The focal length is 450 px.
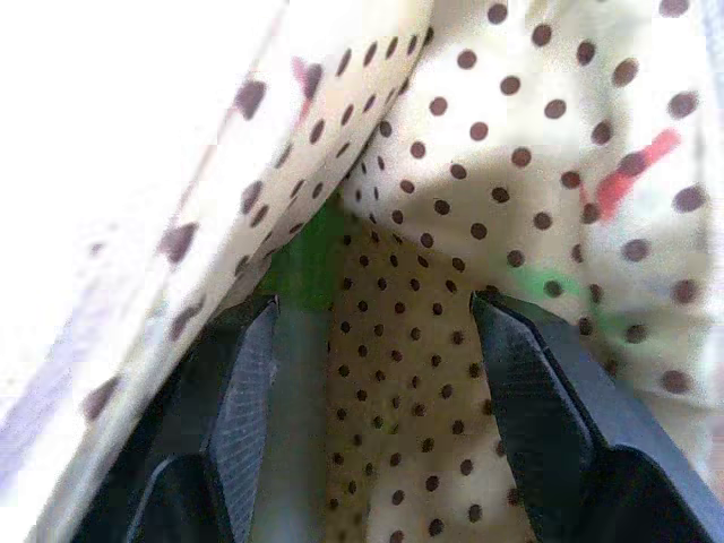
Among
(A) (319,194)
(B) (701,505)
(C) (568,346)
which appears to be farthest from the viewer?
(A) (319,194)

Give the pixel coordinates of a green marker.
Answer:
[308,264]

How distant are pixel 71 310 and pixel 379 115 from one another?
0.074 meters

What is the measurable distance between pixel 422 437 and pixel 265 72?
0.098m

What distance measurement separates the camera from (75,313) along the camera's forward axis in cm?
5.9

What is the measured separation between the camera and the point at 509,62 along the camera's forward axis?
0.091 metres

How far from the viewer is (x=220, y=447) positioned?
6.2 cm

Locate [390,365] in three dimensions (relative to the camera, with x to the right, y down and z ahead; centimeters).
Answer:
(1.1, 2.8, 13.3)

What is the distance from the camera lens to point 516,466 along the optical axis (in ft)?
0.271

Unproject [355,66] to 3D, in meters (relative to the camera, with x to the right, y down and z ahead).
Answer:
(0.000, -0.033, 0.071)

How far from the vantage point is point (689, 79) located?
2.72 inches

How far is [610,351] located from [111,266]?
0.084m

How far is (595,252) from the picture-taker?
3.21 inches

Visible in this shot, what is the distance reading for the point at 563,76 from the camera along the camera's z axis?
8.5 cm

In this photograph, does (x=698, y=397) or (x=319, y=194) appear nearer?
(x=698, y=397)

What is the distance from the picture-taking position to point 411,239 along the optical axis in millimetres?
119
